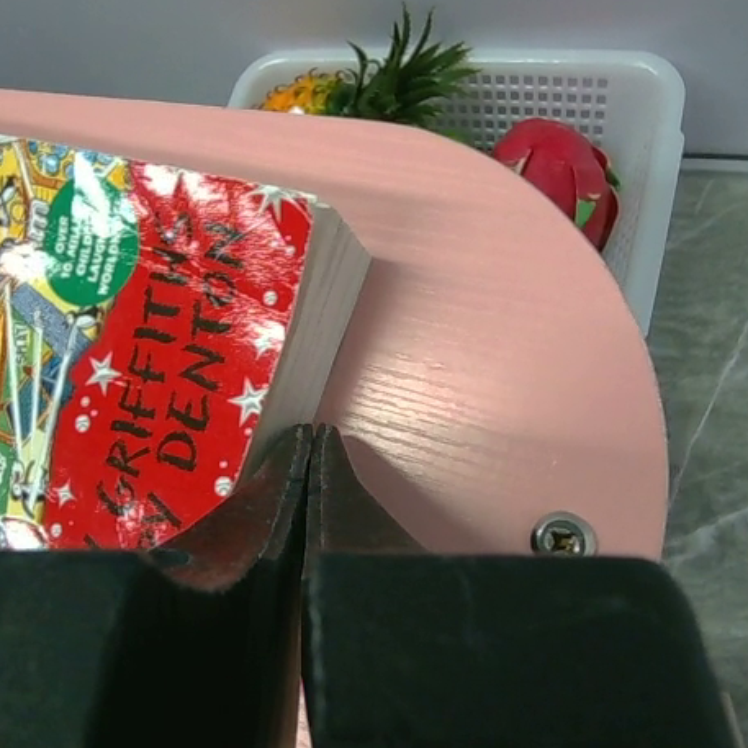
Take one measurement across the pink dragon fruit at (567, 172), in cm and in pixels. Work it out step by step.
Actual size ≈ 10.0 cm
Endpoints: (514, 125), (616, 214)
Apparent size = √((616 - 514)² + (214 - 125)²) = 135 px
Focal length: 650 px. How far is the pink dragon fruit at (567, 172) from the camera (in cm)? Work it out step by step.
Depth = focal length · actual size / apparent size = 650 · 10.0 / 135 = 48.1 cm
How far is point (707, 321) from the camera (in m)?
0.47
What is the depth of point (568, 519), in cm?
13.2
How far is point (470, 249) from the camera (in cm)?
15.5
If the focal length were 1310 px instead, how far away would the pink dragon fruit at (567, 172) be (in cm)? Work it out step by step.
Depth = focal length · actual size / apparent size = 1310 · 10.0 / 135 = 97.0 cm
